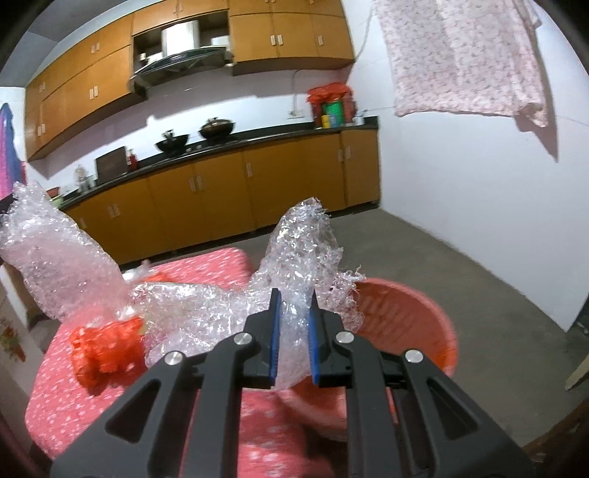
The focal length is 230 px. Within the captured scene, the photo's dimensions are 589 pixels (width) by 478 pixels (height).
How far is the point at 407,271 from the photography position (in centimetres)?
114.4

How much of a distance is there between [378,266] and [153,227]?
164.3cm

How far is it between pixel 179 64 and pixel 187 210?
1257 millimetres

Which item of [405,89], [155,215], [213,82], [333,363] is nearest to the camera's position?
[333,363]

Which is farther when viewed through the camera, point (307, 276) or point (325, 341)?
point (307, 276)

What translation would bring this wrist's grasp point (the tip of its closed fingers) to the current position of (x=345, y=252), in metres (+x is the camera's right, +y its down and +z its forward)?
(0.337, 0.042, 1.307)

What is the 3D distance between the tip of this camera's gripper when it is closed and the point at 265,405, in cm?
17.5

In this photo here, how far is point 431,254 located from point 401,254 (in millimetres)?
199

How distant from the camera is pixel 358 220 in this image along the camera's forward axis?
1.82 metres

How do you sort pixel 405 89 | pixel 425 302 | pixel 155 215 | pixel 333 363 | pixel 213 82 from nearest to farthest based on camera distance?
pixel 333 363
pixel 425 302
pixel 405 89
pixel 155 215
pixel 213 82

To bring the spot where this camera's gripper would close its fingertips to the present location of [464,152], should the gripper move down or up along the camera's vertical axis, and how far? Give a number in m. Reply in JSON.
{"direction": "up", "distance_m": 0.538}

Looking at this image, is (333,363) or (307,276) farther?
(307,276)

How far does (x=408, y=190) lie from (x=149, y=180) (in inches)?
77.54

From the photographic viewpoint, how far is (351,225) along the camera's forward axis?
174.9 centimetres

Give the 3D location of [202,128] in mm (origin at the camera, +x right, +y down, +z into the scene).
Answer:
(-721, -889, 1542)

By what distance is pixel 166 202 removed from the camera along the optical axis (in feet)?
4.93

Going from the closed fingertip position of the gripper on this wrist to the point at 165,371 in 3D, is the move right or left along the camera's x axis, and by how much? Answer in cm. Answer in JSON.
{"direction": "left", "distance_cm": 4.2}

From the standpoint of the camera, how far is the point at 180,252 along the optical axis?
1.73 meters

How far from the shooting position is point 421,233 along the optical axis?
148.2 cm

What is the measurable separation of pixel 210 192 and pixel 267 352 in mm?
1669

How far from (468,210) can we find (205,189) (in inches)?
70.05

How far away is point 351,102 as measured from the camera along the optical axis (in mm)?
1819

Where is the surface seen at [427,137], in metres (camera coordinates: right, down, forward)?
(0.889, -0.675, 1.193)

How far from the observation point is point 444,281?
39.19 inches

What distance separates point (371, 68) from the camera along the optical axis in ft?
4.71

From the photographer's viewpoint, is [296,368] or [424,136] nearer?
[296,368]

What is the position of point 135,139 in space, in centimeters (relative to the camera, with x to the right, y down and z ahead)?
(-153.6, -97.9, 164.2)
